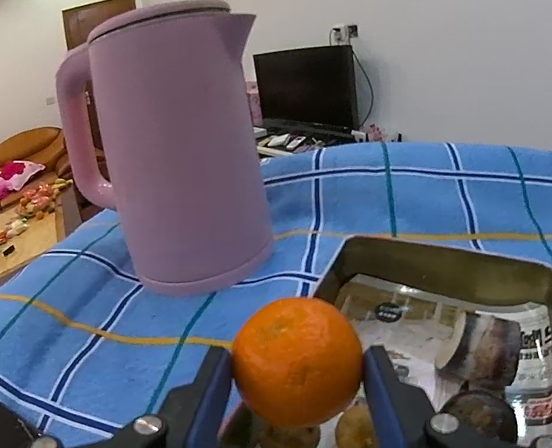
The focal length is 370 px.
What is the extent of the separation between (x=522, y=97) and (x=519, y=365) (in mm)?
1379

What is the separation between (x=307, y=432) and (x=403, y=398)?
7.9cm

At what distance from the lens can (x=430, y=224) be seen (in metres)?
0.326

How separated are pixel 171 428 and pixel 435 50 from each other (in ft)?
5.486

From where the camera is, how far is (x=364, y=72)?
166.6 cm

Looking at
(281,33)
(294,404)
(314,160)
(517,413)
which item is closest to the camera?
(294,404)

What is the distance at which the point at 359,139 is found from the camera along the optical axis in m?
1.611

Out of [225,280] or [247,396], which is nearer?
[247,396]

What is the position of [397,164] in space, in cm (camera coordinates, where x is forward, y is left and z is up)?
(37.0, -12.8, 6.6)

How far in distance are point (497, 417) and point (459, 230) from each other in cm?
22.3

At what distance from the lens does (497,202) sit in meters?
0.324

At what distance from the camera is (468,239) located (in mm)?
306

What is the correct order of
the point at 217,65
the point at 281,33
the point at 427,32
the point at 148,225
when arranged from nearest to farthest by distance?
the point at 217,65
the point at 148,225
the point at 427,32
the point at 281,33

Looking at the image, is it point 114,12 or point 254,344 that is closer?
point 254,344

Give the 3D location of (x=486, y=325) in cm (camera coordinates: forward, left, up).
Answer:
(16.1, -11.0, -5.1)

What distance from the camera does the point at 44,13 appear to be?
9.489 ft

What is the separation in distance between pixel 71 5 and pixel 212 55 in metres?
4.350

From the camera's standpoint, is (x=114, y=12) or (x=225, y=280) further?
(x=114, y=12)

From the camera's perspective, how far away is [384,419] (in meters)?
0.080

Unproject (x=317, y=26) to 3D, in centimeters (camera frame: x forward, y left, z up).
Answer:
(180.6, -21.2, 111.5)

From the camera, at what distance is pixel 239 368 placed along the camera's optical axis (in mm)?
109

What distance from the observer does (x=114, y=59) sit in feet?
0.721

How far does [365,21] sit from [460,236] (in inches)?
64.46
